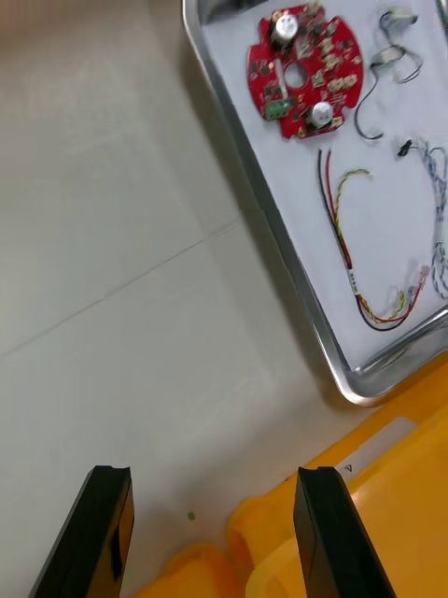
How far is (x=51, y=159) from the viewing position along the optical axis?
0.24 metres

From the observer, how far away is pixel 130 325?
0.889ft

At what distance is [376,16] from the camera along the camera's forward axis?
0.29 m

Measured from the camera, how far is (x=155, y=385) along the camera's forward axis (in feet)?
0.92

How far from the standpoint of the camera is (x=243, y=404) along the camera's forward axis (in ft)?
0.99

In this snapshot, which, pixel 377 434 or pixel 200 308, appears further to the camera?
pixel 377 434

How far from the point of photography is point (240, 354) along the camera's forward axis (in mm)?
298

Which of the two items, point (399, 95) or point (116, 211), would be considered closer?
point (116, 211)

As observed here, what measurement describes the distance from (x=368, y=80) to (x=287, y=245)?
0.506 feet

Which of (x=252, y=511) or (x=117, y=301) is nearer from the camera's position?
(x=117, y=301)

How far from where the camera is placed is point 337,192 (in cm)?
30.4

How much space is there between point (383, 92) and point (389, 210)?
0.10 m

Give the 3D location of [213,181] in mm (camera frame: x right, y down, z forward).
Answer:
(-2, -88, 279)

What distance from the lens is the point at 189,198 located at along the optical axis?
0.28m

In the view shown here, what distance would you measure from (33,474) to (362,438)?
26.9 centimetres

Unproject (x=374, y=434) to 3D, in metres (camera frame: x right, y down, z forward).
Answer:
(0.139, 0.118, 0.320)

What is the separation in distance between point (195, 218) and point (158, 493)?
0.715 feet
